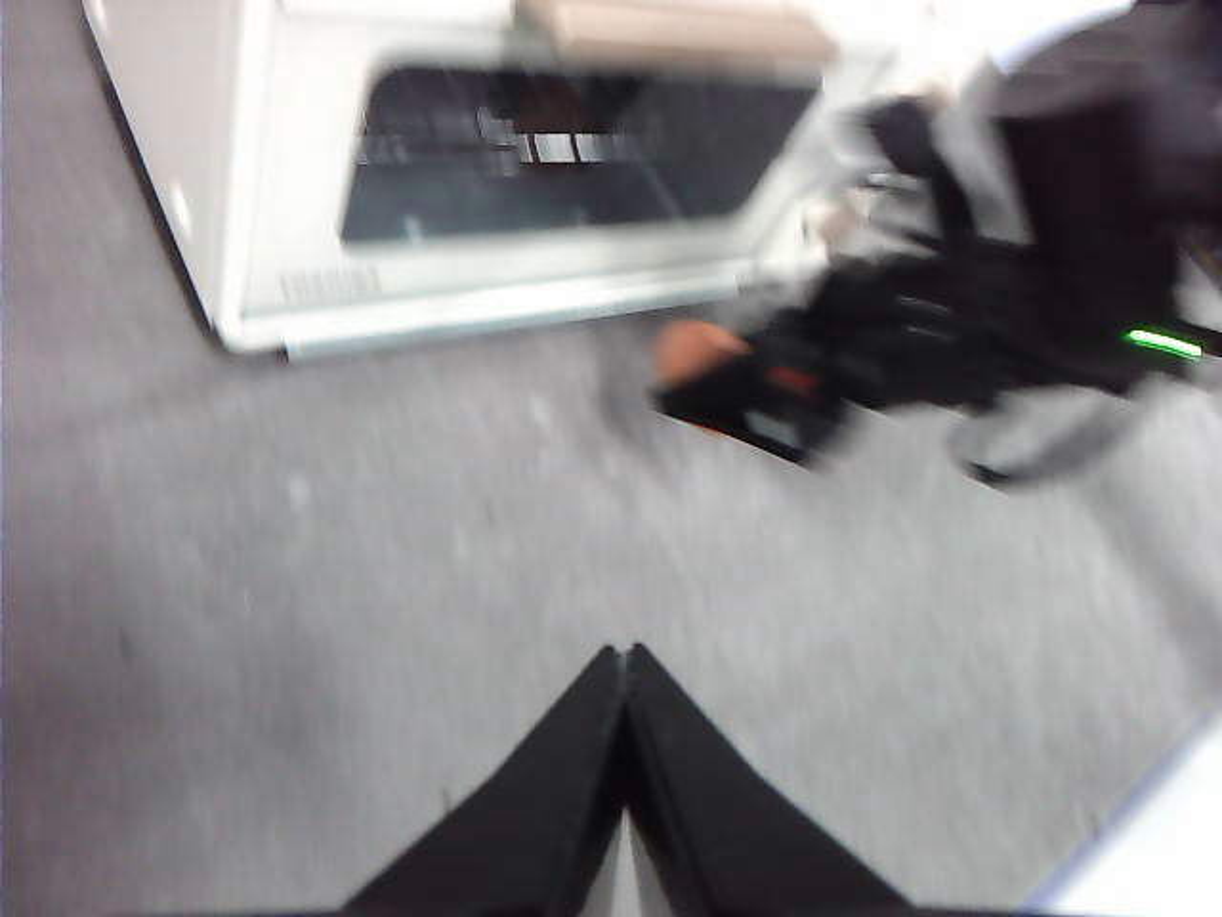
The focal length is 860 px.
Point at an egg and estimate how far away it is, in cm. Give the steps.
Position in the image: (701, 356)
Edges: (654, 365), (725, 328)
Size in the image = sqrt((725 - 654)**2 + (365 - 328)**2) = 80 px
Real size ~ 3.8 cm
Distance from the camera = focal length * real size / size in the image = 860 * 3.8 / 80 = 40.9 cm
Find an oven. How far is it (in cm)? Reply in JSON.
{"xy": [270, 213], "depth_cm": 30.7}
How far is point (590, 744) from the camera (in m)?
0.09
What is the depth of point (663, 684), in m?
0.10
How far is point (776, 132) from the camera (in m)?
0.42
